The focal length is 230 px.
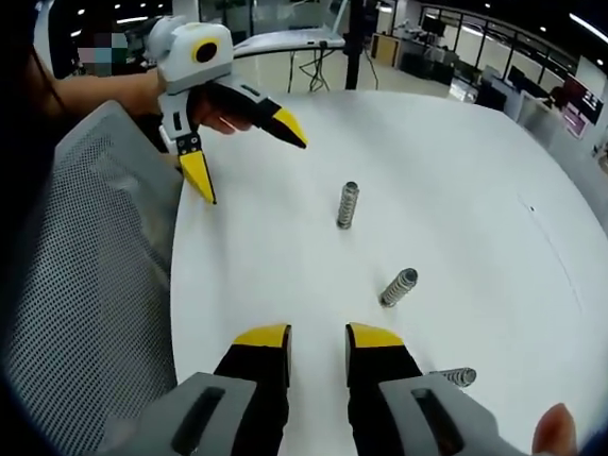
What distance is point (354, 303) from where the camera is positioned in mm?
192

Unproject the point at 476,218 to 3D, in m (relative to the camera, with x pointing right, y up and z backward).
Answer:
(0.244, 0.014, -0.252)

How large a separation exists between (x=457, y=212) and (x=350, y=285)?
0.634ft

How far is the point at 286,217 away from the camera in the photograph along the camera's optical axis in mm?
255

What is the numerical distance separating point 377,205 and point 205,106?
0.242 m

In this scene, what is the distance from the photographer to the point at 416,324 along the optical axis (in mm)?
175

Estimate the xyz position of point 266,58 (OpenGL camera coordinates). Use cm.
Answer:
(-70.2, 303.5, -319.1)

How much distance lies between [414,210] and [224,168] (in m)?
0.271

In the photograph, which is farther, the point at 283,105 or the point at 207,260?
the point at 283,105

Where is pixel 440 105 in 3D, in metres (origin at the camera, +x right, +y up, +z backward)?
(0.412, 0.374, -0.521)

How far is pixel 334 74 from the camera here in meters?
2.933

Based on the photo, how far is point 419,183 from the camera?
0.292 metres

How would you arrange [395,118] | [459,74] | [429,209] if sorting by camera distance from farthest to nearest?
1. [459,74]
2. [395,118]
3. [429,209]

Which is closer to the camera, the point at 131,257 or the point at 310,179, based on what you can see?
the point at 131,257

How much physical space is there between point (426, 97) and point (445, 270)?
62.9cm

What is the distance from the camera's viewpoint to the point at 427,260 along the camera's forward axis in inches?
8.48

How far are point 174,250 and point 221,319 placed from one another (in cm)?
10.5

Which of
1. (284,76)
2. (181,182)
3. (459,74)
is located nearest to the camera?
(181,182)

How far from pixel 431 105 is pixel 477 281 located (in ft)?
1.788

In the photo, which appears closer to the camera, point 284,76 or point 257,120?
point 257,120

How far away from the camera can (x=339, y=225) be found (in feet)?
0.806

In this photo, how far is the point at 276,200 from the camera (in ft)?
0.890

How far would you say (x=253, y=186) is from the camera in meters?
0.287
